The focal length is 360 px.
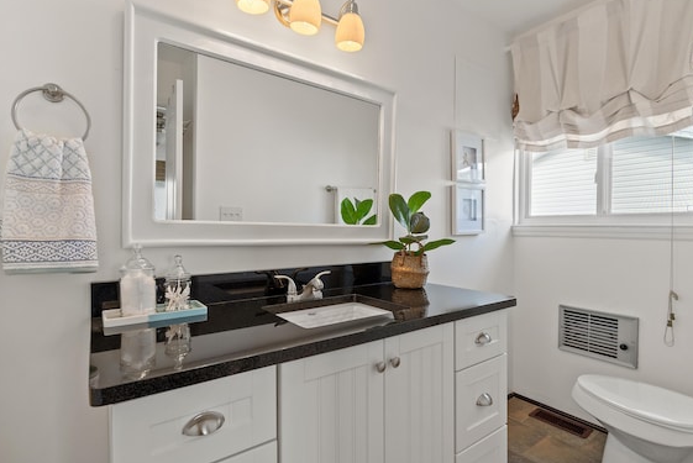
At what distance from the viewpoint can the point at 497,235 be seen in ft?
7.71

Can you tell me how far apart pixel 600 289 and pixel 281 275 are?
184 centimetres

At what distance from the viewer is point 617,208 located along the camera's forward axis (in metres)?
2.07

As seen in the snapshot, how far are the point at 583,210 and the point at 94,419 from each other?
2.56 metres

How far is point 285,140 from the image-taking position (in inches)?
56.7

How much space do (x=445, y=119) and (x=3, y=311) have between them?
6.64 feet

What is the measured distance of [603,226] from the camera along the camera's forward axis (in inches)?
82.4

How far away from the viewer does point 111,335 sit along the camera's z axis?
856 millimetres

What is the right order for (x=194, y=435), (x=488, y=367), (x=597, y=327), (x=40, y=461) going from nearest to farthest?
1. (x=194, y=435)
2. (x=40, y=461)
3. (x=488, y=367)
4. (x=597, y=327)

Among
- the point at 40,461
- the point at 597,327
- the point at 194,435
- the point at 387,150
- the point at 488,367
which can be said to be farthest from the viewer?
the point at 597,327

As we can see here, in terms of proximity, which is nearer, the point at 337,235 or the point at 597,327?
the point at 337,235

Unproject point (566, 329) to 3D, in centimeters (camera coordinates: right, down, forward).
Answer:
(133, 60, 223)

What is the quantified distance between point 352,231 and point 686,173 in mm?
1674

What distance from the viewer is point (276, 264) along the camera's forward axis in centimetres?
141

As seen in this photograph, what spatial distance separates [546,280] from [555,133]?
90 cm

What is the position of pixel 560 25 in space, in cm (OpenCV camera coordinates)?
(122, -118, 212)

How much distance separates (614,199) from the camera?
81.8 inches

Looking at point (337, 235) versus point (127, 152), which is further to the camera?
point (337, 235)

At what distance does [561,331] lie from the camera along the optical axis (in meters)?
2.25

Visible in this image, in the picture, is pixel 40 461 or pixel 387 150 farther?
pixel 387 150

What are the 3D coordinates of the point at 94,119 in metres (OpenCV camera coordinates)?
(-0.75, -0.33, 1.03)

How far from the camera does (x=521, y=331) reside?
2.42m

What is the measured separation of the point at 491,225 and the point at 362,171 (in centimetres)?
109
